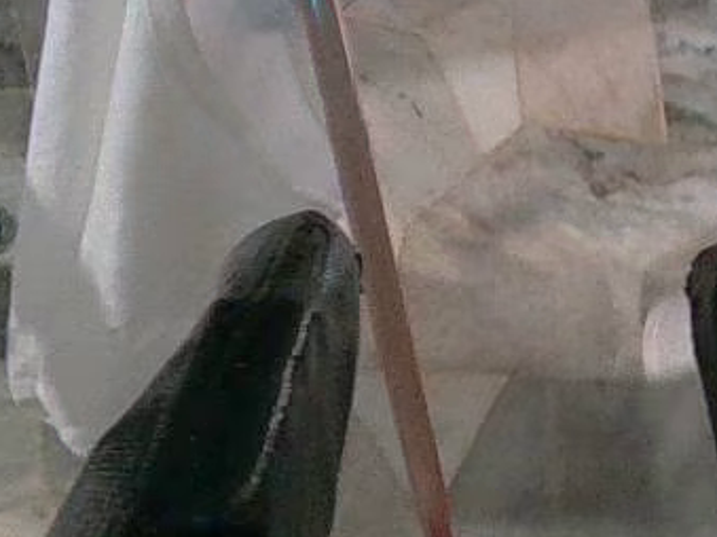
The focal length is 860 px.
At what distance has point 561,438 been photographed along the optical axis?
86.0 centimetres

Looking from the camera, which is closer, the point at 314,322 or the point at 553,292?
the point at 314,322

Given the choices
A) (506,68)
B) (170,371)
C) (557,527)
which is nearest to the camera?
(170,371)

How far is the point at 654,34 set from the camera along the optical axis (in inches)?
41.89

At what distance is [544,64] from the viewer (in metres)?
1.006

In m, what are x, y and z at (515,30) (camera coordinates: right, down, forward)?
(0.189, -0.287, 1.011)

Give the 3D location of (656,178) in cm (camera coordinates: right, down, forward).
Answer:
(35.8, -10.8, 99.3)

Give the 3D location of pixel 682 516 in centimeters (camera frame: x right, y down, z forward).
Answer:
(33.5, 25.8, 86.1)

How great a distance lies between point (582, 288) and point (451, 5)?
0.369 m

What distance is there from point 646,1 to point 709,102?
159 mm

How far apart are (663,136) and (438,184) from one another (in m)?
0.311

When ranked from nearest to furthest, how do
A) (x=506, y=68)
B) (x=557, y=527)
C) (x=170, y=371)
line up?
(x=170, y=371) → (x=557, y=527) → (x=506, y=68)

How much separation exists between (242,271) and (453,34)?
94.9 cm

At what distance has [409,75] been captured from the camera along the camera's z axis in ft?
3.134

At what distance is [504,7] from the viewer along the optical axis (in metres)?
1.018

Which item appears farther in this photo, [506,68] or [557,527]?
[506,68]

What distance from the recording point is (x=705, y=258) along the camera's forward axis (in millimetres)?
95

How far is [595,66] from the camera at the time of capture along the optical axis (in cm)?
102.4

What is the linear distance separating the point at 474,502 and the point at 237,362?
0.791 metres

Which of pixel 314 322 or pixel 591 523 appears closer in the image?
pixel 314 322

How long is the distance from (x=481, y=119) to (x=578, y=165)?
0.127 m

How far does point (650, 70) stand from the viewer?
104.5 centimetres

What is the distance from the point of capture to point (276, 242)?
0.092m
